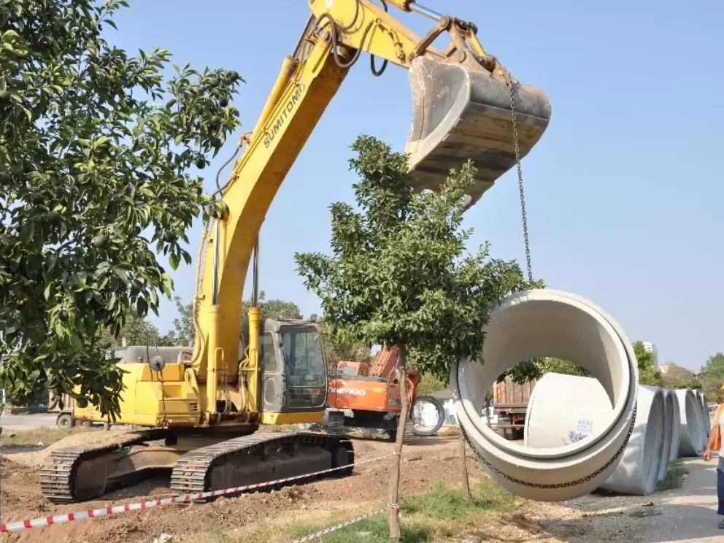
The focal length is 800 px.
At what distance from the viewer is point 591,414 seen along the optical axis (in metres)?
12.8

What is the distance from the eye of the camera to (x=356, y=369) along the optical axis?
25.9 metres

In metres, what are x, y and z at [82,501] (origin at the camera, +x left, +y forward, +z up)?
(4.13, 11.96, -3.39)

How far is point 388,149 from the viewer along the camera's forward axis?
8504 millimetres

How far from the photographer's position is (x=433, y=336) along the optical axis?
808 centimetres

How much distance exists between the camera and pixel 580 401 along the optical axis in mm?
13131

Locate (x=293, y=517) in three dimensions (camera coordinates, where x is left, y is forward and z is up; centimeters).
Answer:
(85, 1007, -307)

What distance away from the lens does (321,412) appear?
12.8 metres

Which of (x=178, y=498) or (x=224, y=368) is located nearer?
(x=178, y=498)

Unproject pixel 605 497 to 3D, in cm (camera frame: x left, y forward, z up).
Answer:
(-366, 1200, -340)

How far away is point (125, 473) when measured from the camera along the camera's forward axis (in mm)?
12562

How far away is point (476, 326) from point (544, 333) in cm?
216

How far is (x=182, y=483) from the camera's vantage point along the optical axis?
36.9ft

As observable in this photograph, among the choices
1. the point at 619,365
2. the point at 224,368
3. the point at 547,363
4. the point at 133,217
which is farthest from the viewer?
the point at 547,363

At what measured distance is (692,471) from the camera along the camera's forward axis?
15.8 metres

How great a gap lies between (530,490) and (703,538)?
6.53ft

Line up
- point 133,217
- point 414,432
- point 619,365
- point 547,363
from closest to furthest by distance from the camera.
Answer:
point 133,217, point 619,365, point 547,363, point 414,432

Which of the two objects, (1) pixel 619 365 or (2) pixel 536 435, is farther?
(2) pixel 536 435

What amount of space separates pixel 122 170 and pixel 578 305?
5.40 metres

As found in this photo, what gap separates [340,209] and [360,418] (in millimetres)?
16326

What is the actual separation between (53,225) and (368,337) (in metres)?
4.25

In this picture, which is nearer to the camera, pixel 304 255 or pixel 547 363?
pixel 304 255

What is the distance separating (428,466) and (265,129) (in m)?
7.46
